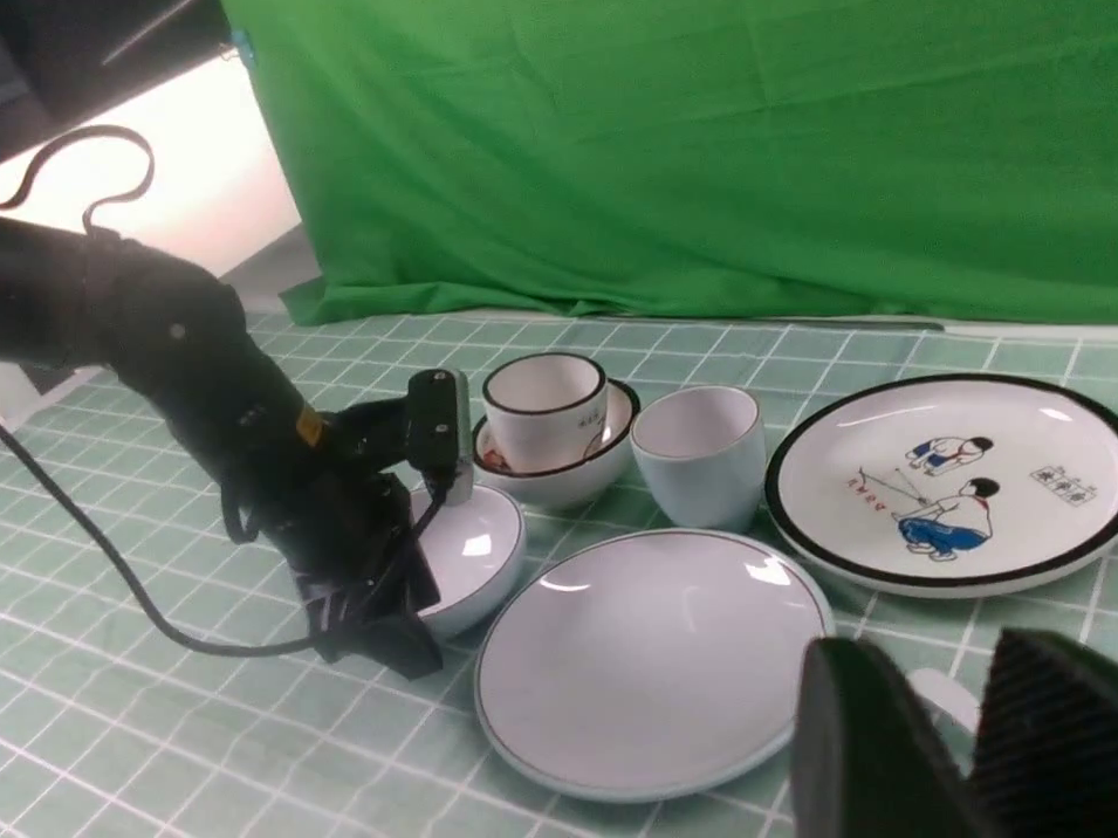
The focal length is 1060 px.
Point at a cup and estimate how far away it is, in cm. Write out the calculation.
Pixel: (694, 435)
Opposite edges: (699, 386), (699, 527)
Apparent size = 527 - 386 = 141 px
True size ~ 8.2 cm
Depth = focal length * true size / apparent size = 1060 * 8.2 / 141 = 61.6 cm
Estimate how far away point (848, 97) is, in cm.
69.3
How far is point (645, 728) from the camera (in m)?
0.500
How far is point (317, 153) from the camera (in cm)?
100.1
